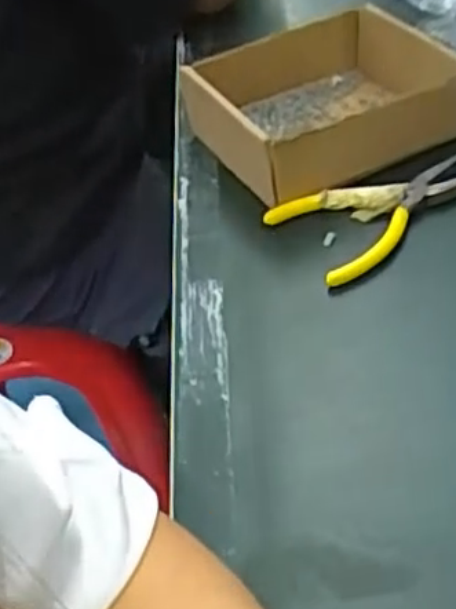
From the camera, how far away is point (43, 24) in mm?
792

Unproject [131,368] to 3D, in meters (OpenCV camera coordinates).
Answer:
(-0.109, 0.077, 0.965)

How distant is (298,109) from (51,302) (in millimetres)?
400

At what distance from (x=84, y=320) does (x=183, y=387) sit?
51.0cm

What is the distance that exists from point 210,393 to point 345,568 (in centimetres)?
13.6

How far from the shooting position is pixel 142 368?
0.964 m

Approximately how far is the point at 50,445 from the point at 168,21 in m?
0.585

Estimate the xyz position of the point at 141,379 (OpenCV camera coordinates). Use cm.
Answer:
(-9.8, 9.0, 96.4)

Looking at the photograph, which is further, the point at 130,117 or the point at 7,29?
the point at 130,117

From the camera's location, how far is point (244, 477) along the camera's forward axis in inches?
16.06

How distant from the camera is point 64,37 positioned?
811 millimetres

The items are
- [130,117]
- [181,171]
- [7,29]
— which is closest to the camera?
[181,171]

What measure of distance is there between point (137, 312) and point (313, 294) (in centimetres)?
46.5

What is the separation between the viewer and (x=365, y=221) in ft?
1.835

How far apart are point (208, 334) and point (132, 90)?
440 mm

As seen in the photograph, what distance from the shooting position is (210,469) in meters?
0.413

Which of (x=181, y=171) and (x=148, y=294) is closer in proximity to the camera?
(x=181, y=171)

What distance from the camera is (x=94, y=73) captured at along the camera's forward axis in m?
0.848

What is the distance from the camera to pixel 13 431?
0.309 metres

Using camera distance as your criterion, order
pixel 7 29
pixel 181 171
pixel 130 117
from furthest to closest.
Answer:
pixel 130 117 → pixel 7 29 → pixel 181 171

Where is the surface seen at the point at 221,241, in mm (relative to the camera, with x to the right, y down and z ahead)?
(-3, -40, 561)

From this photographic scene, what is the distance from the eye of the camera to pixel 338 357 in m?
0.468
